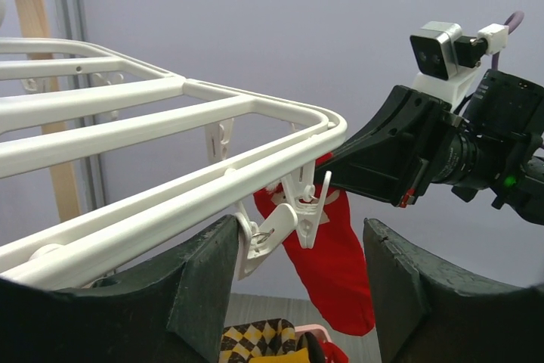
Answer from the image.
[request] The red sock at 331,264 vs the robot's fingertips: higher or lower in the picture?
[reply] Lower.
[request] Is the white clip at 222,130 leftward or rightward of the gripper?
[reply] Left.
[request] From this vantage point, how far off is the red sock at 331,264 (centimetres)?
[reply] 33.5cm.
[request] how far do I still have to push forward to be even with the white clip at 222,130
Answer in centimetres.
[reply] 12.5cm.
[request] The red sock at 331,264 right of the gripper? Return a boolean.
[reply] True
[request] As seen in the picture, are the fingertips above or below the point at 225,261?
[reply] Above.
